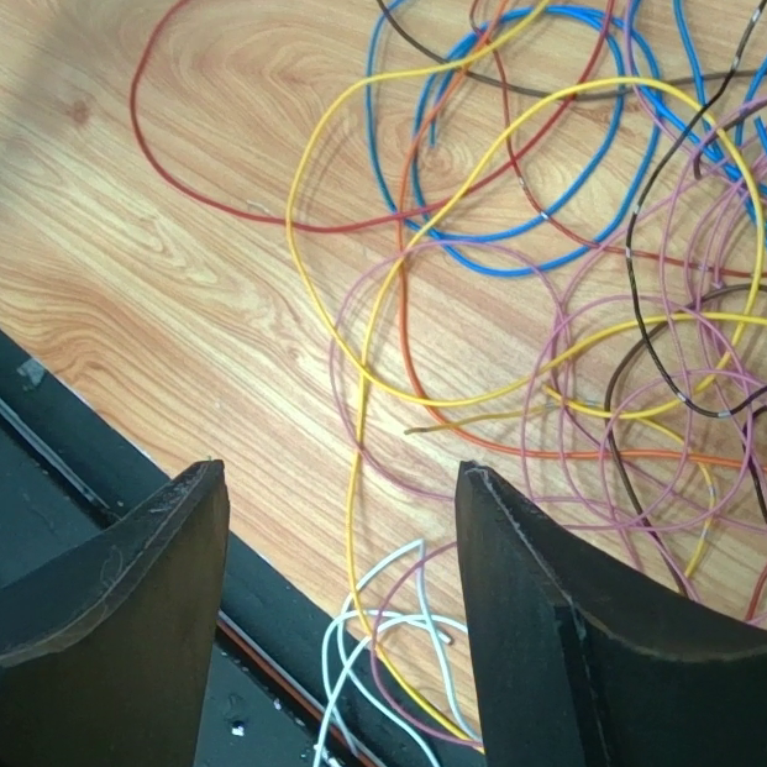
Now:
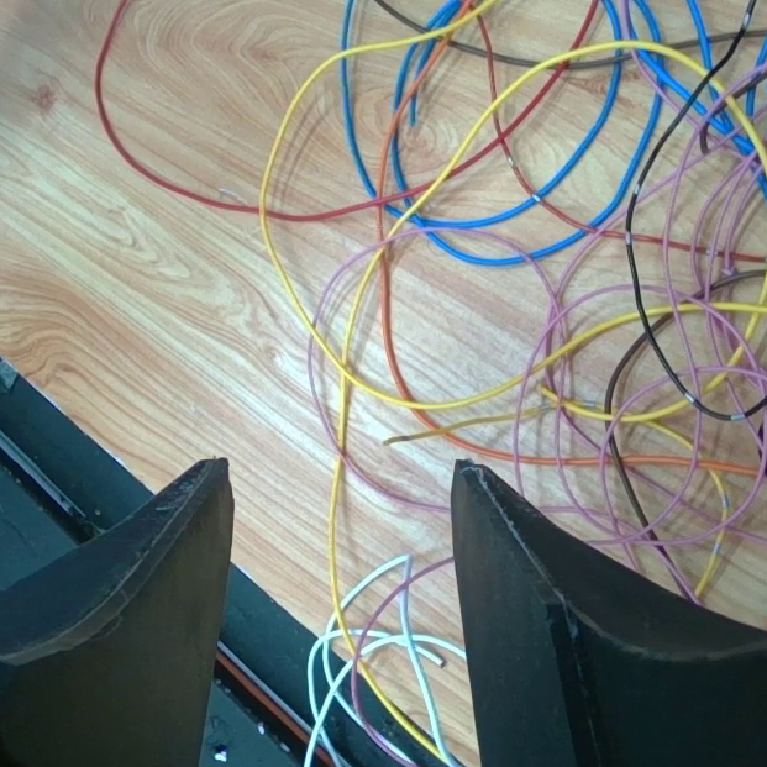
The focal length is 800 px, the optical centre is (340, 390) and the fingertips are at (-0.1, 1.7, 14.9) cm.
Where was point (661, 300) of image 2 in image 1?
[657, 310]
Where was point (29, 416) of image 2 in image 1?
[55, 412]
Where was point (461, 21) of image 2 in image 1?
[478, 54]
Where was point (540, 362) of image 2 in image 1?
[545, 365]
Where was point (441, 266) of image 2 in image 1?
[456, 276]
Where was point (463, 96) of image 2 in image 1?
[478, 122]
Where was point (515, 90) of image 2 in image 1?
[528, 118]
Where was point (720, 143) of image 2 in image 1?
[712, 170]
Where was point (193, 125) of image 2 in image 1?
[223, 141]
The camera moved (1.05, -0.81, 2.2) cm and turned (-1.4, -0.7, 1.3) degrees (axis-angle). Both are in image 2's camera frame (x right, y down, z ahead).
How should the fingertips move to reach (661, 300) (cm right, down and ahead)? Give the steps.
Same point in image 1: (657, 310)
Lens distortion: small
Corrected for the turn = (657, 310) rotated by (1.4, 0.7, -1.3) degrees = (667, 282)
Disparity in y = 282 - 300 = -18 px
Pixels from centre = 282 - 390 = -108 px
Depth = (focal length * move down - pixels from centre * move ahead) / disparity = (800 * (-0.81) - (-108) * 2.2) / (-18) = (-648 - (-237.6)) / (-18) = -410.4 / (-18) = 22.8 cm
Right of the camera = (x - centre x) * depth / focal length = (661 - 340) * 22.8 / 800 = 9.1 cm
Down from the camera = (y - centre y) * depth / focal length = (300 - 390) * 22.8 / 800 = -2.6 cm
From the fingertips = (right, down, depth) - fingertips = (9.1, -2.6, 22.8) - (-0.1, 1.7, 14.9) = (9.2, -4.3, 7.9) cm
Would the fingertips close on that exact spot? no
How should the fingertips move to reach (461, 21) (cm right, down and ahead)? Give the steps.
Same point in image 1: (478, 54)
Lens distortion: small
Corrected for the turn = (478, 54) rotated by (1.4, 0.7, -1.3) degrees = (482, 27)
Disparity in x = 482 - 461 = 21 px
Pixels from centre = 482 - 340 = 142 px
Depth = (focal length * move right - pixels from centre * move ahead) / disparity = (800 * 1.05 - 142 * 2.2) / 21 = (840 - 312.4) / 21 = 527.6 / 21 = 25.1 cm
Right of the camera = (x - centre x) * depth / focal length = (461 - 340) * 25.1 / 800 = 3.8 cm
Down from the camera = (y - centre y) * depth / focal length = (21 - 390) * 25.1 / 800 = -11.6 cm
From the fingertips = (right, down, depth) - fingertips = (3.8, -11.6, 25.1) - (-0.1, 1.7, 14.9) = (3.9, -13.3, 10.2) cm
Would the fingertips close on that exact spot? no
